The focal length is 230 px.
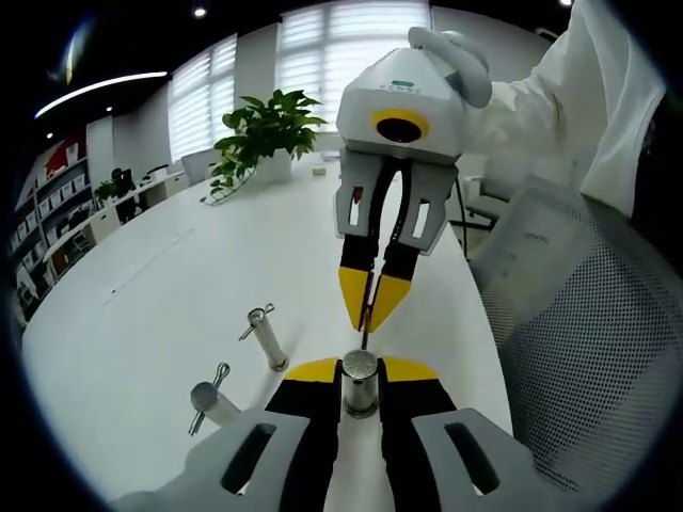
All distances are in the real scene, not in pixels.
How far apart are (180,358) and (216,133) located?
3400 millimetres

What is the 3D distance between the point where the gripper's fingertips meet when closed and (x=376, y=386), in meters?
0.02

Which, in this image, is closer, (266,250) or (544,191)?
(544,191)

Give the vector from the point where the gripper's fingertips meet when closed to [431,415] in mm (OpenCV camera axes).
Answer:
(20, -10, -60)

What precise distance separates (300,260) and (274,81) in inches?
105.21

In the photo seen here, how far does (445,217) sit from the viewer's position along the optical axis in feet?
0.46

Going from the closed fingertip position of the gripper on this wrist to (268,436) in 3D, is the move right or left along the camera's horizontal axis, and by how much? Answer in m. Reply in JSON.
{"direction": "left", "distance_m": 0.031}

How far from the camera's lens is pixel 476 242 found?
2011 mm

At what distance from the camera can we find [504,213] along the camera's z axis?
0.26 m

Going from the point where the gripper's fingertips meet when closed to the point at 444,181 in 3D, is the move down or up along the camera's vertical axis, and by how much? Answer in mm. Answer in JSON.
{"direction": "up", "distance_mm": 110}

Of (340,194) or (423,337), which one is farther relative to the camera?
(423,337)

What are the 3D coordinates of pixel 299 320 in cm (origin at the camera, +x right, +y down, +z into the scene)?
(-5.8, 6.2, 22.2)

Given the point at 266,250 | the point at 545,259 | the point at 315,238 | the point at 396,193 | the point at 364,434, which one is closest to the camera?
the point at 364,434

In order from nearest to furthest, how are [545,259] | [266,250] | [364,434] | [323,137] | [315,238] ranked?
[364,434] < [545,259] < [266,250] < [315,238] < [323,137]

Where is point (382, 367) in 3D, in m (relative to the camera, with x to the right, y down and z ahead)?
(0.013, 0.051, 0.100)

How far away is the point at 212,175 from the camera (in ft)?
4.12

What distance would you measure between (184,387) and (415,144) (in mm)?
263

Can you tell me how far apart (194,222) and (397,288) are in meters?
0.56

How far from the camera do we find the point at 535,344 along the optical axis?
0.582 feet

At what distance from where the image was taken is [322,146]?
2.17m

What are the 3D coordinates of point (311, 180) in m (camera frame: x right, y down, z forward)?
(-0.161, -0.287, 0.772)

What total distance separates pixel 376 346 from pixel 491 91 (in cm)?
21.1

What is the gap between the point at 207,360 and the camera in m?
0.17

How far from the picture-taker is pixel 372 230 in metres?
0.15

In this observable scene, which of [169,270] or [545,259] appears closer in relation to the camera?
[545,259]

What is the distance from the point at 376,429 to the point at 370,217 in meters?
0.15

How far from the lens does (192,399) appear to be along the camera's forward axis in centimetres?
8.1
